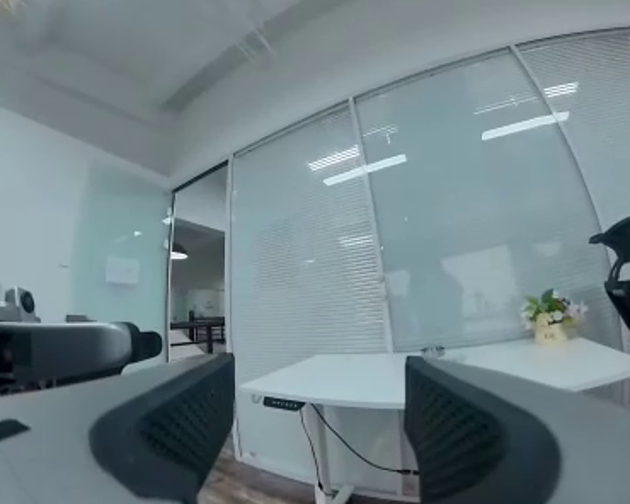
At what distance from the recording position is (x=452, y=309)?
1.092 meters

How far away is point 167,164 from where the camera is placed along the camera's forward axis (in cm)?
244.5

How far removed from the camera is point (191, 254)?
225.1 cm

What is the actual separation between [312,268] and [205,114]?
2.053 metres

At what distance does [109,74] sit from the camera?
6.107ft

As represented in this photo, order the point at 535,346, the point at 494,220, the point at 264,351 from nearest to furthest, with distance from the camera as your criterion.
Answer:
the point at 535,346 < the point at 494,220 < the point at 264,351

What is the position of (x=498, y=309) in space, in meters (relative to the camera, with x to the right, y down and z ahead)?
(0.811, 0.263, 0.992)

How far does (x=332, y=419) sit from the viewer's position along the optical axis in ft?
4.120

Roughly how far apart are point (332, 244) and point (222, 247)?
42.75 inches

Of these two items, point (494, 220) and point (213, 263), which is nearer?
point (494, 220)

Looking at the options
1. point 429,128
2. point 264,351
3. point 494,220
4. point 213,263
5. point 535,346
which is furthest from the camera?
point 213,263

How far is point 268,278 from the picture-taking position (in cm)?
161.0

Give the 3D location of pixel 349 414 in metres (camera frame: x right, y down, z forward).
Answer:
(0.179, 0.848, 1.216)

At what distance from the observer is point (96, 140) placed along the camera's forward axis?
1.778 meters

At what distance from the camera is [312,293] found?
1.444 m

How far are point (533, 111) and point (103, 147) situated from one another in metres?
3.186

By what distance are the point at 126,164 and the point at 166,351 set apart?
175.4 centimetres

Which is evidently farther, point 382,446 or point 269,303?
point 269,303

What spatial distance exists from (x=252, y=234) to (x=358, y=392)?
1294 mm

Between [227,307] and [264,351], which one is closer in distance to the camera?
[264,351]

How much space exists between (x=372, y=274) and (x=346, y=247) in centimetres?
20.8

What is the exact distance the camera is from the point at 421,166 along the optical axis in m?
1.239

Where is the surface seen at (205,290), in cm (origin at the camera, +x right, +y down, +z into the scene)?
(-95.1, 33.9, 212.6)
